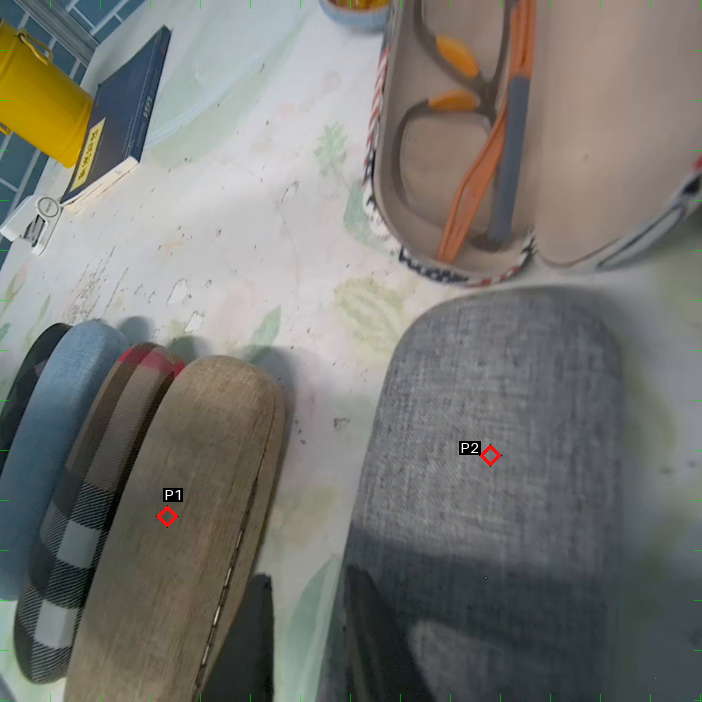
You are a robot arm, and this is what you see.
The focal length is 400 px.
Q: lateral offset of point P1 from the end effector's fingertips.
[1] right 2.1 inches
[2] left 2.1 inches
2
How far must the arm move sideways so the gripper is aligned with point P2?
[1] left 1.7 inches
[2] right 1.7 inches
2
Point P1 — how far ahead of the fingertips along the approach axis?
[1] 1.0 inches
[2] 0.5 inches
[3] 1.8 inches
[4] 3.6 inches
3
